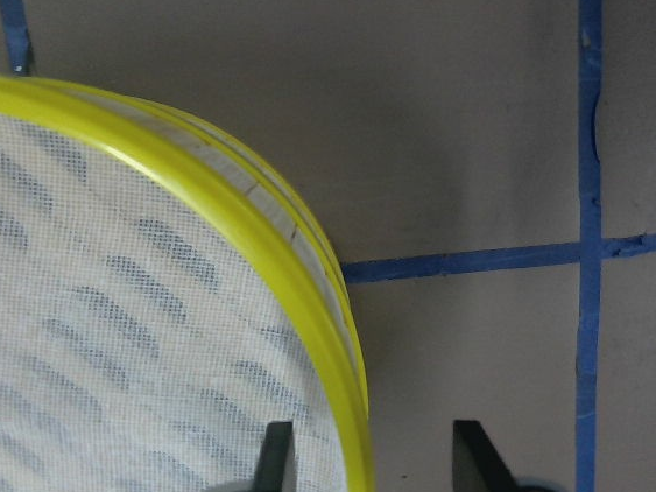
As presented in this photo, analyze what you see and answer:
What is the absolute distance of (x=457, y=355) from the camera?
0.259m

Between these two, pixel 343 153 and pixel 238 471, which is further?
pixel 343 153

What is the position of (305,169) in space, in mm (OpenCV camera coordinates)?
(-10, -34, 240)

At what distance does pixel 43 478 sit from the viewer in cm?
17.1

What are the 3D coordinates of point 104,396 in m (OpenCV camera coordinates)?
(-0.068, 0.046, 0.164)

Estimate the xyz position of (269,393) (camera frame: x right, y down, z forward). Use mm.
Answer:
(-17, 43, 156)

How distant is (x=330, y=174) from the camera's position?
24.1 cm

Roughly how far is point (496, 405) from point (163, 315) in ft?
0.590

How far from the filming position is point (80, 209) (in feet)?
0.470

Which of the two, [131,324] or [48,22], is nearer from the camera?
[131,324]

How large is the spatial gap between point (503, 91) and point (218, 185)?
0.160 metres

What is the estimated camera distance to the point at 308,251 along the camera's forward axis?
151mm

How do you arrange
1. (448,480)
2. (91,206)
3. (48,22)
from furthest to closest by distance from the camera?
(448,480), (48,22), (91,206)

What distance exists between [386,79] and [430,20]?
0.098 ft

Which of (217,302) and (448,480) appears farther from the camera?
(448,480)

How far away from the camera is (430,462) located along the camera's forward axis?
0.886 ft

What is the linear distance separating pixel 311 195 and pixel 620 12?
0.152 m

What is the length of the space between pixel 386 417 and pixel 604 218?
139 mm

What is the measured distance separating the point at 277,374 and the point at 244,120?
12.5 cm

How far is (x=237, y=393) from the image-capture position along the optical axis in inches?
6.25

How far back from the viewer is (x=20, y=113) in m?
0.116

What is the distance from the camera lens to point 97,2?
0.741 feet

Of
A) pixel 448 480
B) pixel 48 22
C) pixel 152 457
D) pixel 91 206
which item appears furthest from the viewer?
pixel 448 480
